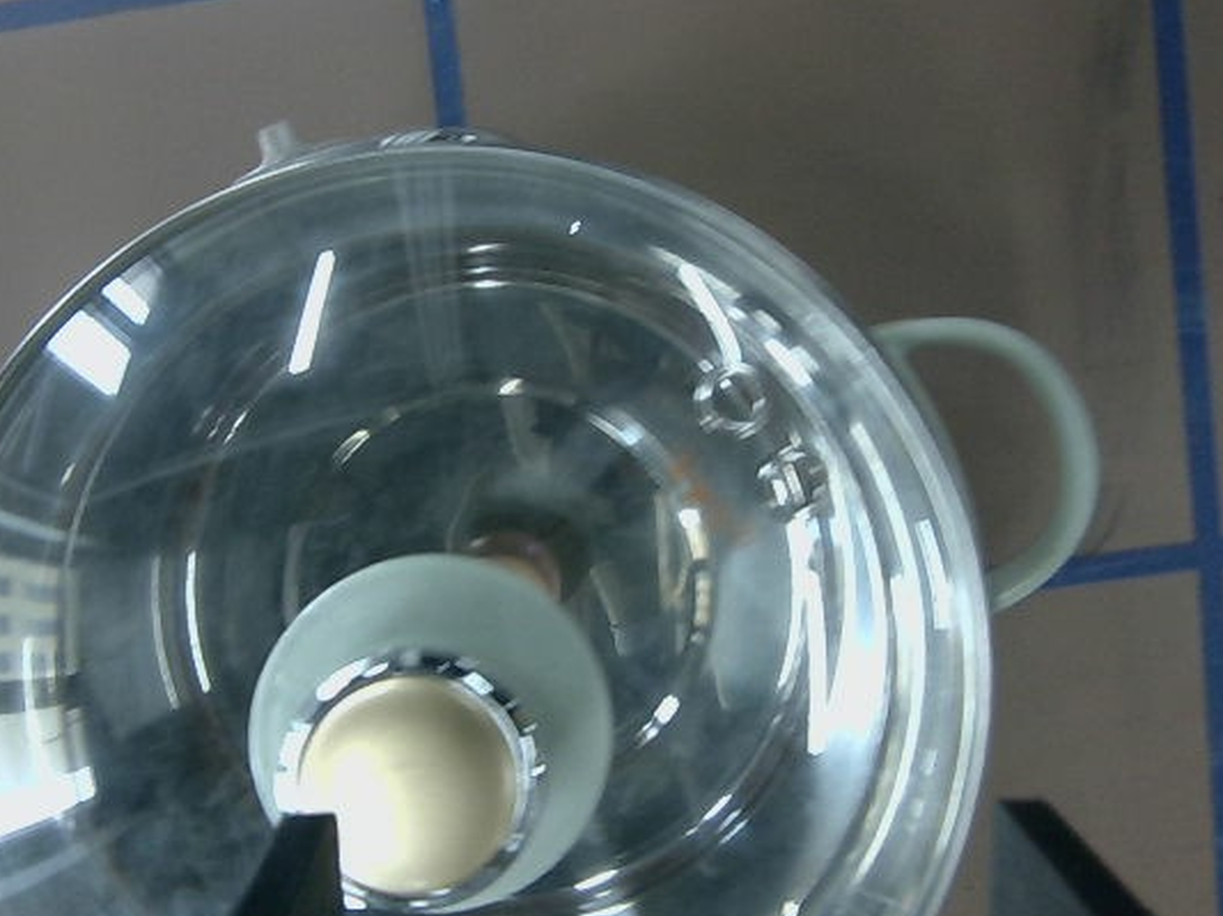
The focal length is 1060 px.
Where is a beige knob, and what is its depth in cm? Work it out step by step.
Position in the image: (411, 758)
Edge pixels: (376, 682), (445, 887)
Span in pixels = √((445 − 376)² + (887 − 682)²) = 216 px
Real span ≈ 3.5 cm
Distance from the camera = focal length × real span ÷ span in pixels = 1060 × 3.5 ÷ 216 = 17.2 cm
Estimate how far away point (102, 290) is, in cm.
23.2
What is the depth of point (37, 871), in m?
0.24
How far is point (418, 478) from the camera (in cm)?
31.4
